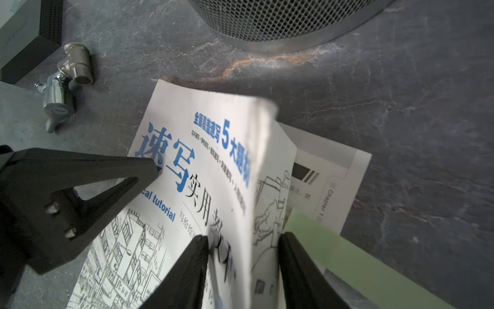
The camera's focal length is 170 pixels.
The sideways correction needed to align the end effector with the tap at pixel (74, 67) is 0.22 meters to the left.
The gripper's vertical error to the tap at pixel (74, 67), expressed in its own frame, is 0.08 meters up.
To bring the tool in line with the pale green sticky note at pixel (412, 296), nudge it right.
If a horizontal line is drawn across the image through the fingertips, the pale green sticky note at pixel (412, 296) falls below it.
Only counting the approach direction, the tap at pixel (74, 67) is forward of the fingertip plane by 0.18 meters.
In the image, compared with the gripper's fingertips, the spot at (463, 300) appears lower.
